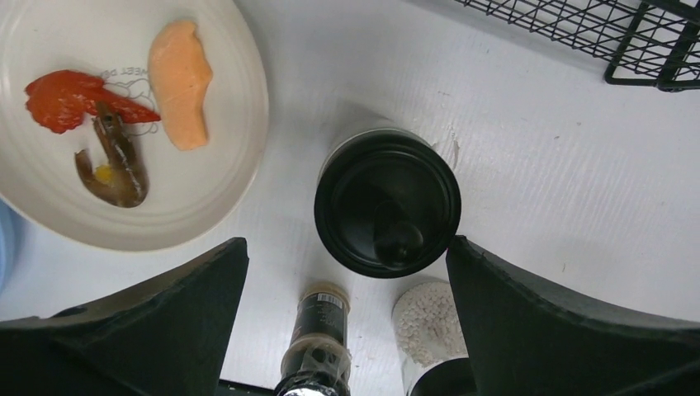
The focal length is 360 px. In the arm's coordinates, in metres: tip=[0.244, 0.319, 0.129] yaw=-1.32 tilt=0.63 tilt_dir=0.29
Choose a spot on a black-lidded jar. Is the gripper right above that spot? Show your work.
Black-lidded jar: at (386, 201)
Going straight down, the gripper lands at: (347, 243)
Gap right in the image ≈ 0.015 m
Gap up in the image ≈ 0.019 m
Image right, in the arm's axes = (cos(yaw), sin(yaw)) = (cos(-1.32), sin(-1.32)) = (0.248, -0.969)
Image up, in the arm's axes = (-sin(yaw), cos(yaw)) = (0.969, 0.248)
Move = gap right × image right + gap up × image up = 0.015 × (0.248, -0.969) + 0.019 × (0.969, 0.248) = (0.022, -0.010) m
Target = tip + move = (0.244, 0.319) + (0.022, -0.010) = (0.266, 0.309) m
Length of the move = √(0.022² + (-0.010)²) = 0.024 m
Lined up (within 0.02 m)? 0.024 ≥ 0.02, so no
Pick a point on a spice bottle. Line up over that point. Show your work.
Spice bottle: at (319, 346)
Going straight down, the gripper lands at: (347, 243)
Gap right in the image ≈ -0.018 m
Gap up in the image ≈ -0.075 m
Image right, in the arm's axes = (cos(yaw), sin(yaw)) = (cos(-1.32), sin(-1.32)) = (0.248, -0.969)
Image up, in the arm's axes = (-sin(yaw), cos(yaw)) = (0.969, 0.248)
Move = gap right × image right + gap up × image up = -0.018 × (0.248, -0.969) + (-0.075) × (0.969, 0.248) = (-0.077, -0.001) m
Target = tip + move = (0.244, 0.319) + (-0.077, -0.001) = (0.167, 0.318) m
Length of the move = √((-0.077)² + (-0.001)²) = 0.077 m
Lined up before moving (within 0.02 m)? 0.077 ≥ 0.02, so no
